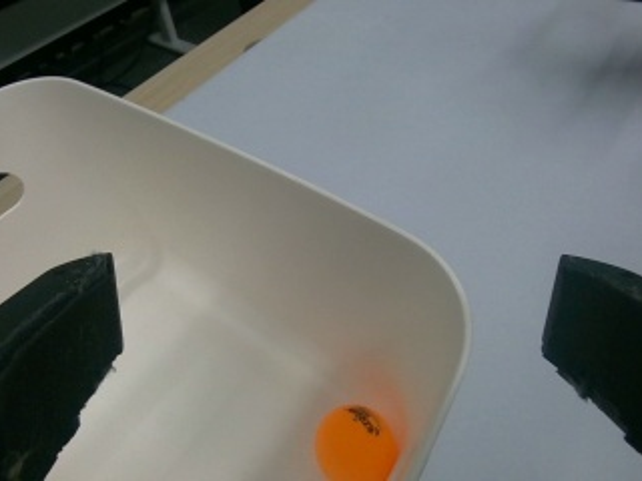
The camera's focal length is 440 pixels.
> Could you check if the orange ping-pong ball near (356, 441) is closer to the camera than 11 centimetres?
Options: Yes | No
No
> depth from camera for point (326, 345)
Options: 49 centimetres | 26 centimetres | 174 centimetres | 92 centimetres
26 centimetres
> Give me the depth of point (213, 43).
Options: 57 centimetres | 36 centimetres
57 centimetres
